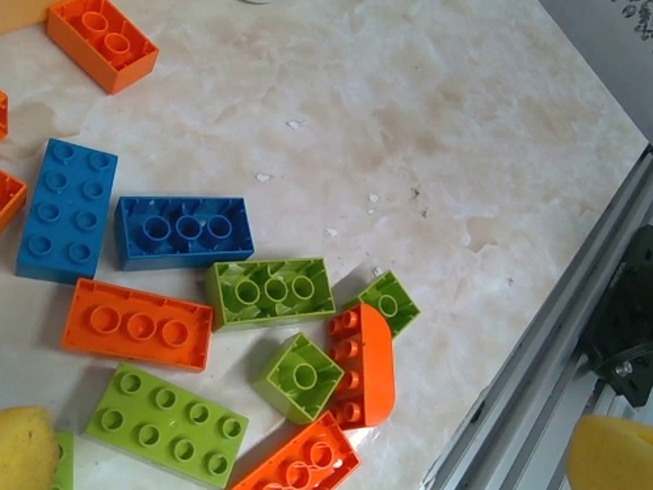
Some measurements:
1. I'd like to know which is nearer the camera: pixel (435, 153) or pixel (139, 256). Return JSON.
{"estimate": "pixel (139, 256)"}
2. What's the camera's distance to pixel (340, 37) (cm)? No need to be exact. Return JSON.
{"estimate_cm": 40}
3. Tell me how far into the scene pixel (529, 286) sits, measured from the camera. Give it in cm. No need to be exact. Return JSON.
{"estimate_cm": 40}
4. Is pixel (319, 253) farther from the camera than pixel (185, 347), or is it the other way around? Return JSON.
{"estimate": "pixel (319, 253)"}
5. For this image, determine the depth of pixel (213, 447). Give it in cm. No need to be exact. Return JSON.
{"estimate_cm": 22}
